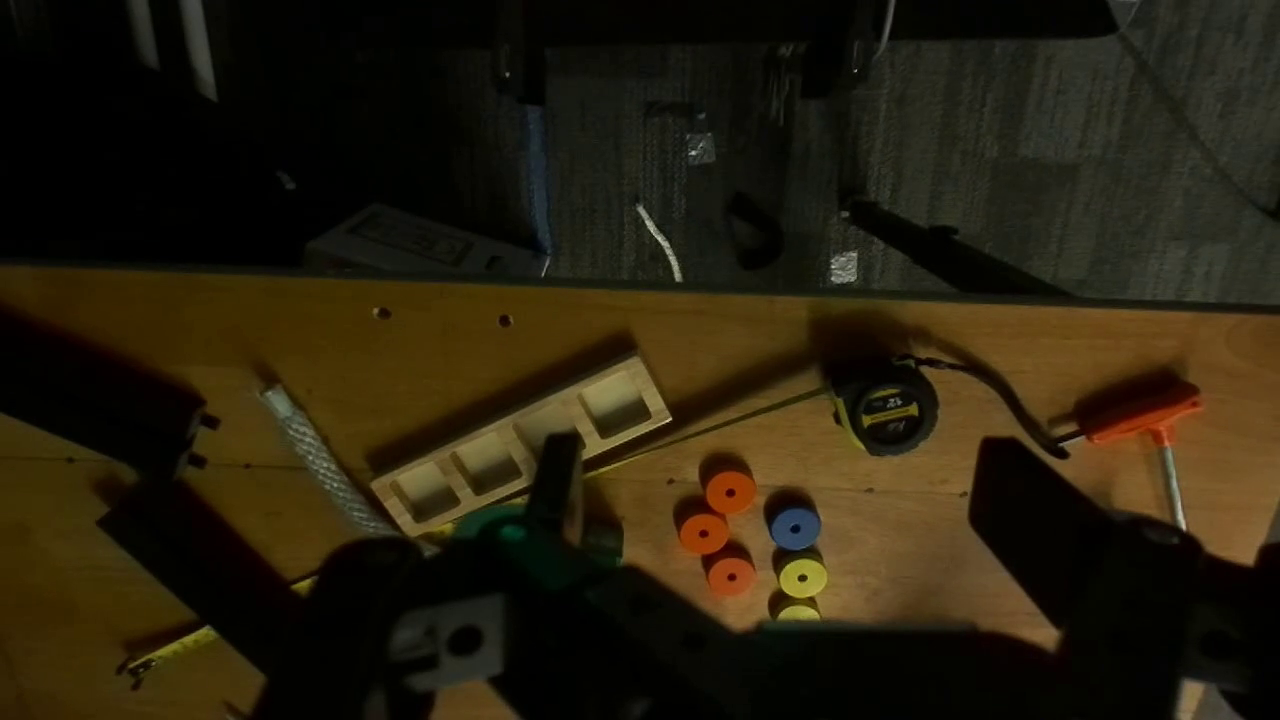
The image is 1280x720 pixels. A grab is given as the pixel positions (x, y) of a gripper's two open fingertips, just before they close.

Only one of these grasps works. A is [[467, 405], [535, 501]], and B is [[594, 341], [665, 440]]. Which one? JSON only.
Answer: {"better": "A", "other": "off_balance"}

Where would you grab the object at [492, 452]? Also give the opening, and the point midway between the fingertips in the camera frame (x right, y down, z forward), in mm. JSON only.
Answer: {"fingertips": [[491, 399], [540, 472]], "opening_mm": 65, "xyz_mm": [-87, 50, 509]}

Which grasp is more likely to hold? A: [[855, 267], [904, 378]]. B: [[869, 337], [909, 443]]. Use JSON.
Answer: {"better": "B", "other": "finger_hits_object"}

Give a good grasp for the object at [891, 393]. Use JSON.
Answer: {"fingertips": [[826, 411], [964, 379]]}

